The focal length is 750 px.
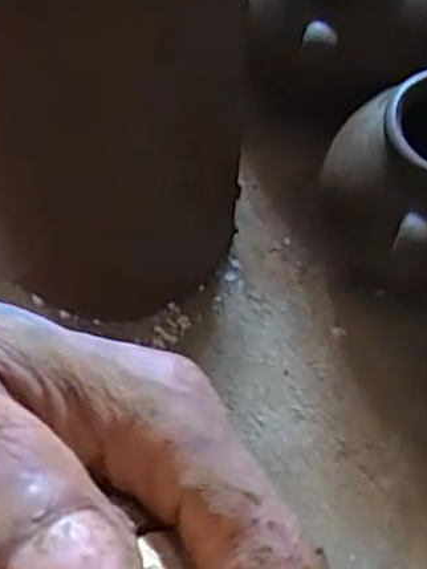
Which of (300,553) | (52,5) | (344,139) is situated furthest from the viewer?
(344,139)

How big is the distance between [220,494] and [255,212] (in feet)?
2.932

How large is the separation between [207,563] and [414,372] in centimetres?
82.0

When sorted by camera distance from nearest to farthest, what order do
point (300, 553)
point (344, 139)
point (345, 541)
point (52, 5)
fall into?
point (300, 553) → point (52, 5) → point (345, 541) → point (344, 139)

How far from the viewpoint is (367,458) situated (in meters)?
0.865

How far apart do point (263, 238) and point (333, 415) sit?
0.255 metres

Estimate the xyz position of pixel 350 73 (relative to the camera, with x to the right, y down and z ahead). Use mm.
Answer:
(171, -260, 934)

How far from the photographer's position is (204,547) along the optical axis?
14.1 cm

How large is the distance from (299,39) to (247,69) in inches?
3.09

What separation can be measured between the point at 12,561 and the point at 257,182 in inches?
37.77

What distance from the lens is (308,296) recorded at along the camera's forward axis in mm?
967

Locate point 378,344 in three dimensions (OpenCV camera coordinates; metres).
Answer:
(0.211, 0.076, 0.940)

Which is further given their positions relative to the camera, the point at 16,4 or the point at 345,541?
the point at 345,541

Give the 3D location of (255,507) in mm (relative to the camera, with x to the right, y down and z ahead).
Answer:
(8, 43, 141)

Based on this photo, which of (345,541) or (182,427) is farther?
(345,541)

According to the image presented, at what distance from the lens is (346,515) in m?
0.853

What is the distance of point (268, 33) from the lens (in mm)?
957

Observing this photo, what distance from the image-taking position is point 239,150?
1017mm

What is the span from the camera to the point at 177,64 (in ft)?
3.045

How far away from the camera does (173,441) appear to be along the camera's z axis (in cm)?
14.4

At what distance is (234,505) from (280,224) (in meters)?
0.904

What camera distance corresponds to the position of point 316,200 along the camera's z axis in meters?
0.995

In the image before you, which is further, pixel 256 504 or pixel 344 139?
pixel 344 139
